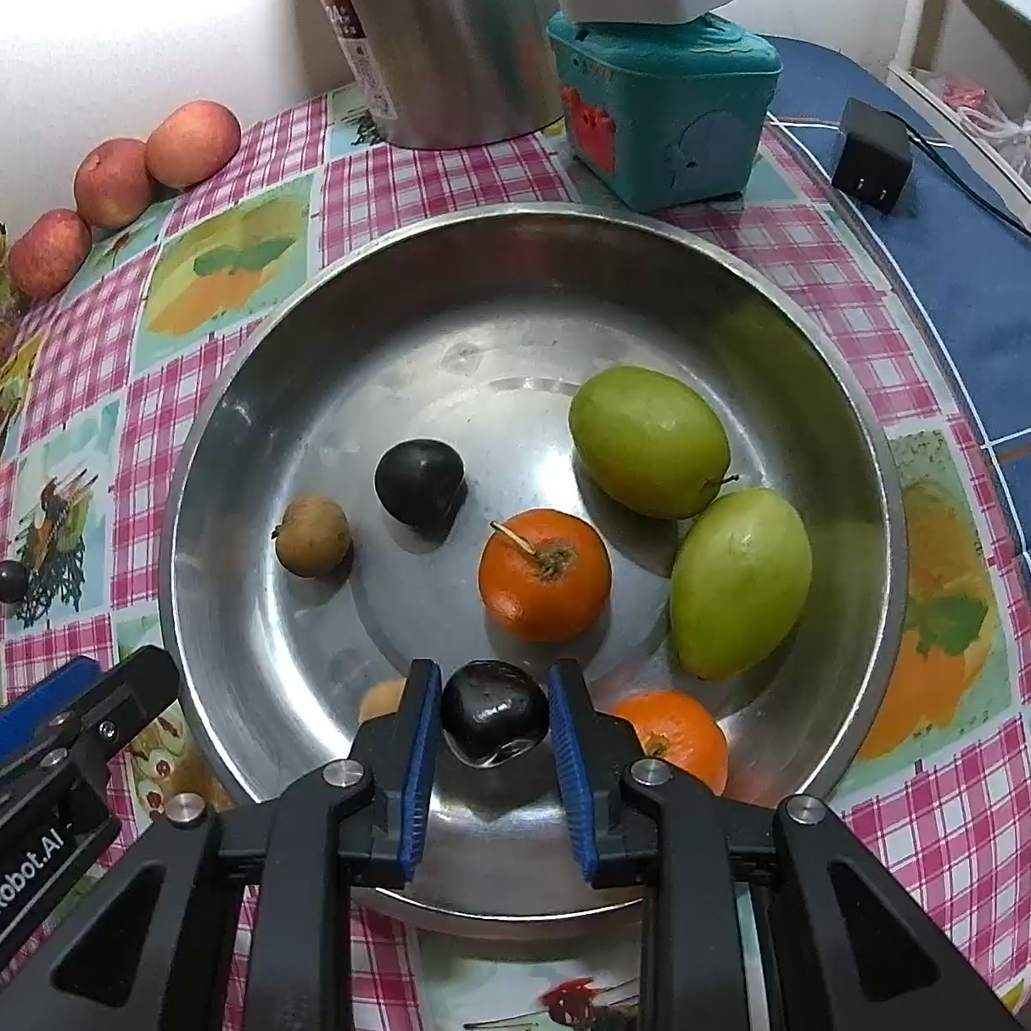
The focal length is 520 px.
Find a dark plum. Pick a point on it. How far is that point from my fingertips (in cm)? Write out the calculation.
Where the fingertips would meet: pixel (494, 685), depth ~ 12.9 cm
Dark plum: pixel (495, 712), depth ~ 11.5 cm
Ahead = object depth - fingertip depth = 11.5 - 12.9 = -1.4 cm
Right of the fingertips ~ 0.0 cm
Down from the fingertips ~ 0.3 cm
Total distance = sqrt(ahead**2 + right**2 + down**2) = sqrt((-1.4)**2 + 0.0**2 + 0.3**2) = 1.4 cm
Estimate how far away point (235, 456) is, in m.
0.17
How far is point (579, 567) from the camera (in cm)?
13.2
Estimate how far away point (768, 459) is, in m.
0.15
